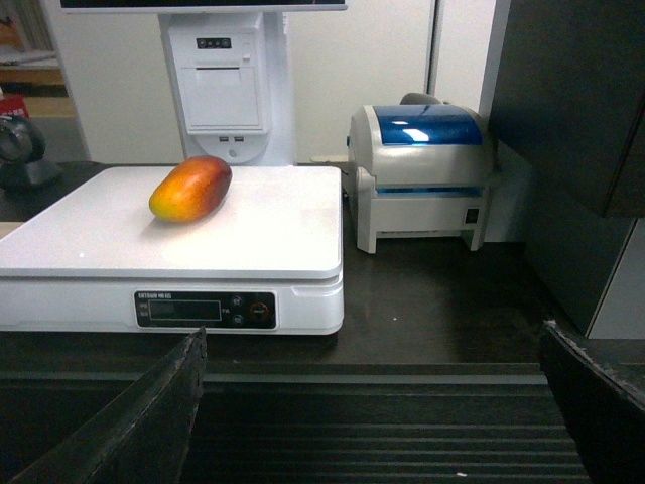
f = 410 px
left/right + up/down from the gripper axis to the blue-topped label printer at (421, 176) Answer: right by 0.093m, down by 0.103m
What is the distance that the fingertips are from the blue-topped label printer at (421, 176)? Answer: ~0.425m
